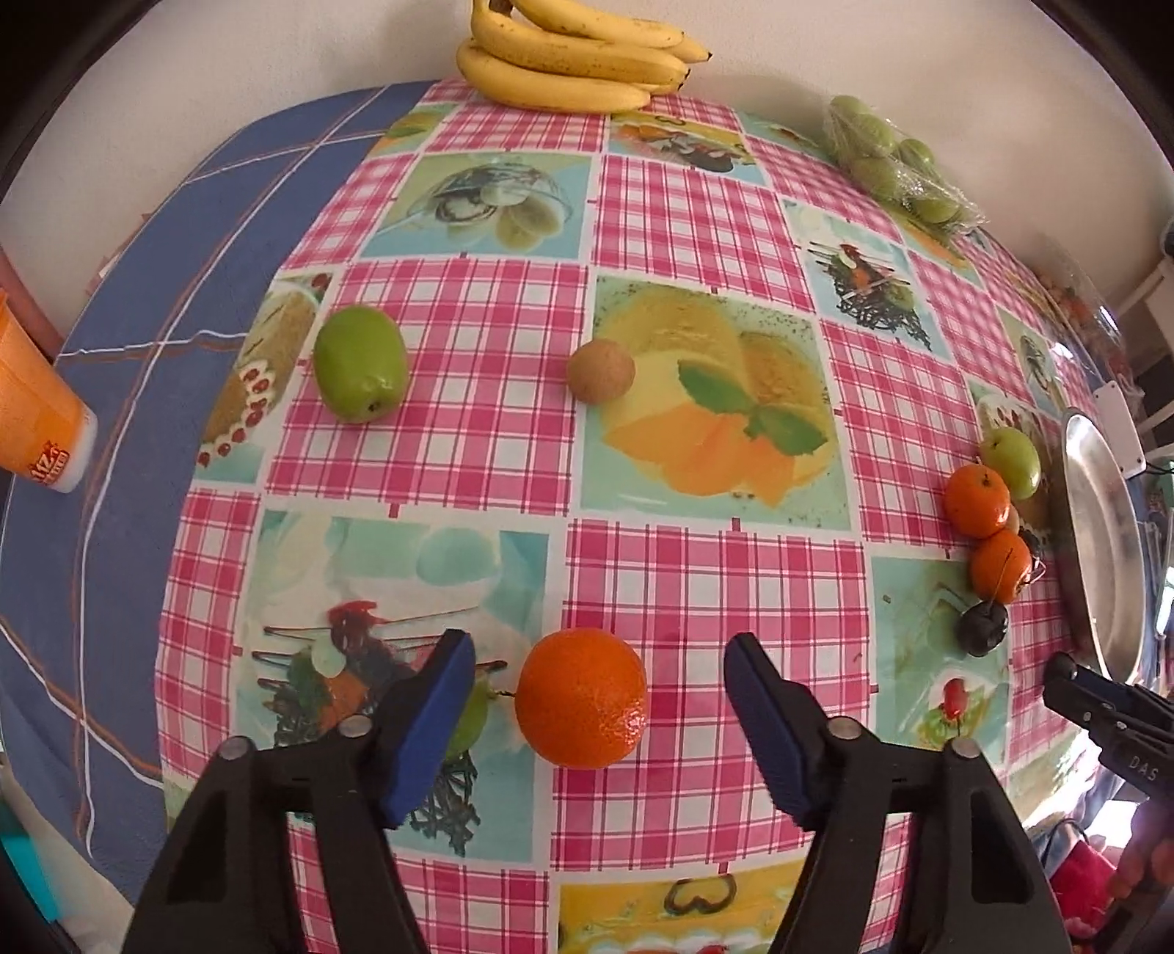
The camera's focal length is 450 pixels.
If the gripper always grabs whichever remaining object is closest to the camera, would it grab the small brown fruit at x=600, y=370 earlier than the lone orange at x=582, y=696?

no

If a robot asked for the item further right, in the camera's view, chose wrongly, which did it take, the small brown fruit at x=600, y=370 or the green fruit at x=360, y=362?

the green fruit

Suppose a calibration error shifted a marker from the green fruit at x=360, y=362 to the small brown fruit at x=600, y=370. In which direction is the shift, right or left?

right

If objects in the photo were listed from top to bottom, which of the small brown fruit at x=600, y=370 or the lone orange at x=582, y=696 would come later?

the lone orange

